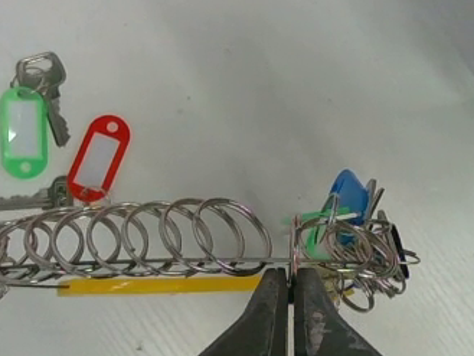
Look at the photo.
[request] To drag the green tag near (23, 117) away from the centre of the photo, which way should it be pulled, right or left?
[reply] Left.
[request] If the gripper is at the image centre, which way, left or right, must it move in the image to reach the green tag near (23, 117)?
[reply] Left.
